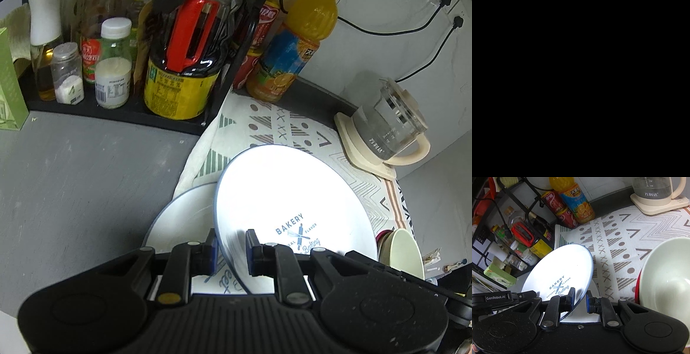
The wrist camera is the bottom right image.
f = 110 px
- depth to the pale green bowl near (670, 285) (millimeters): 159
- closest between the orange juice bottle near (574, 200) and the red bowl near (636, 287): red bowl
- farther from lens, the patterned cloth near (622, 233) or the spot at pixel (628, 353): patterned cloth near (622, 233)
